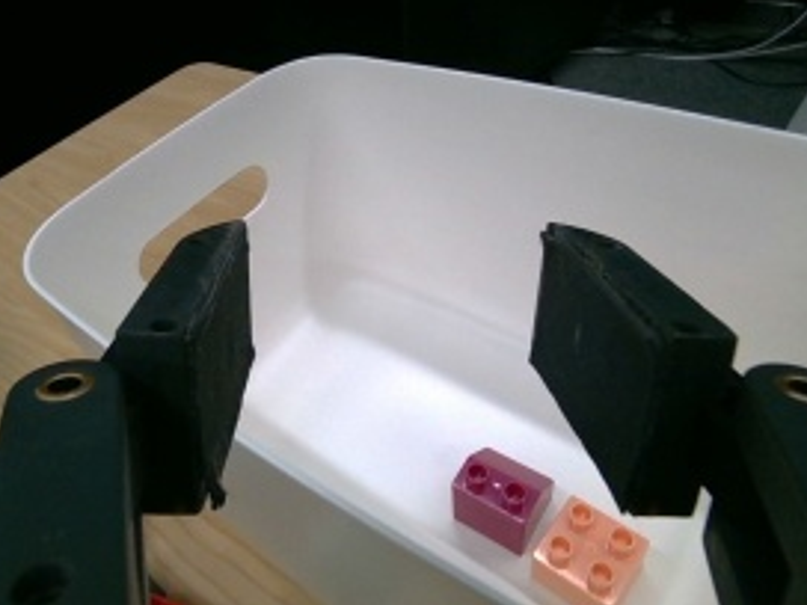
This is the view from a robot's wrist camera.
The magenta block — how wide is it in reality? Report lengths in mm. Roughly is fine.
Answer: 34 millimetres.
